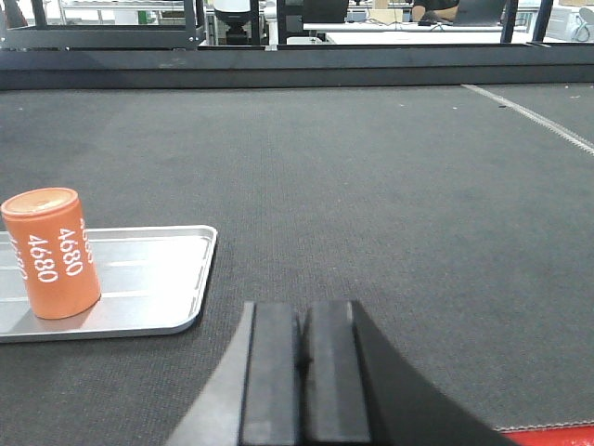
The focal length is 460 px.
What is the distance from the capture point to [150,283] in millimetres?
355

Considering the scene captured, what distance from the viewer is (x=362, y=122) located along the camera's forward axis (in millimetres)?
768

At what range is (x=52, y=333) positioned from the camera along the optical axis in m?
0.30

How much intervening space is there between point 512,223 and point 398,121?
1.194 ft

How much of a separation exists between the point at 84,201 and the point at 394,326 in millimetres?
357

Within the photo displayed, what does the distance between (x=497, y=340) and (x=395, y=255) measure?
11.2 centimetres

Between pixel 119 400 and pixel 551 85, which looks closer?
pixel 119 400

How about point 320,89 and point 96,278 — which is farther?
point 320,89

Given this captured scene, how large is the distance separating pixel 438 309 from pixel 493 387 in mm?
71

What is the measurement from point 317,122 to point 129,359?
21.81 inches

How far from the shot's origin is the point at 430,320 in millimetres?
322

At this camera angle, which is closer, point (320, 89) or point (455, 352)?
point (455, 352)

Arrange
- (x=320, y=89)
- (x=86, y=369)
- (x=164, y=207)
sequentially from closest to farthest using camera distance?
(x=86, y=369) < (x=164, y=207) < (x=320, y=89)

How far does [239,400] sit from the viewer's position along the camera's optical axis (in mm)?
80

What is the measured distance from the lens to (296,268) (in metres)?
0.38

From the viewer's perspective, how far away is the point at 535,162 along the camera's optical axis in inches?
23.49

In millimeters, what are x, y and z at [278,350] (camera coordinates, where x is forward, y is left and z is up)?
(94, 4, -29)

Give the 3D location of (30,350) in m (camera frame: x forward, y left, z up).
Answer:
(0.293, 0.170, -0.091)

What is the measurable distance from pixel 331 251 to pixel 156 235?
0.16 metres

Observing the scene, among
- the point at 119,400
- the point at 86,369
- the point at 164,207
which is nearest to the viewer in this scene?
the point at 119,400

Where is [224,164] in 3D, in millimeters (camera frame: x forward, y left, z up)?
(597, 96, 55)

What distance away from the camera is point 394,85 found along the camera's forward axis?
1005 millimetres

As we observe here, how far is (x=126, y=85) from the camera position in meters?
0.98
